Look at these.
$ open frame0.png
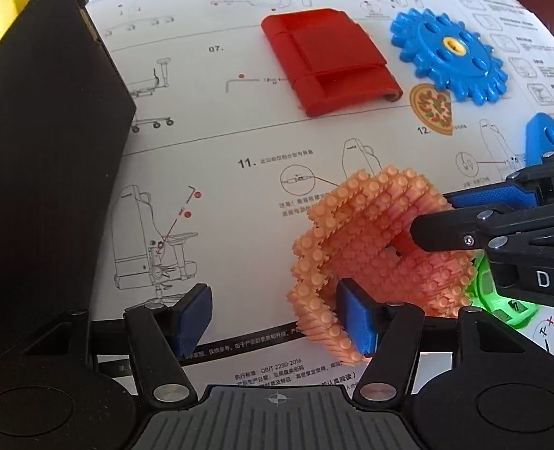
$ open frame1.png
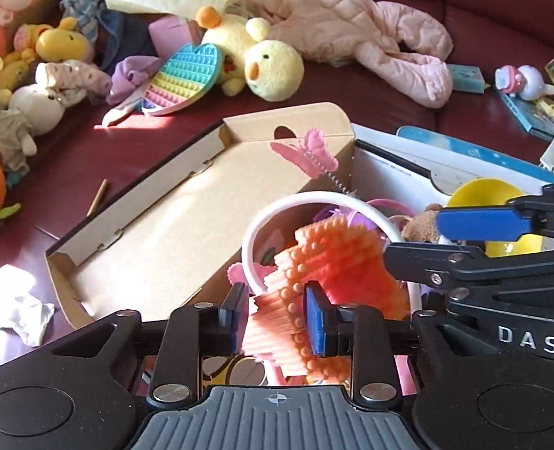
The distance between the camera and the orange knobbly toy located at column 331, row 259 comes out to 15.3 centimeters.
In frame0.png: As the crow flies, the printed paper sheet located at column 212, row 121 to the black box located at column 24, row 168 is 13.7 centimeters.
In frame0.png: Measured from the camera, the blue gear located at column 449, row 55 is 25.9 centimeters away.
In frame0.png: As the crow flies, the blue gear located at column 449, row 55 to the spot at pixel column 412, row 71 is 4.4 centimeters.
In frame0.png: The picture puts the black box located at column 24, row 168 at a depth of 10.7 centimeters.
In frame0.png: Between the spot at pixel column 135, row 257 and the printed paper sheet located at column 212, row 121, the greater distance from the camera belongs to the printed paper sheet located at column 212, row 121.
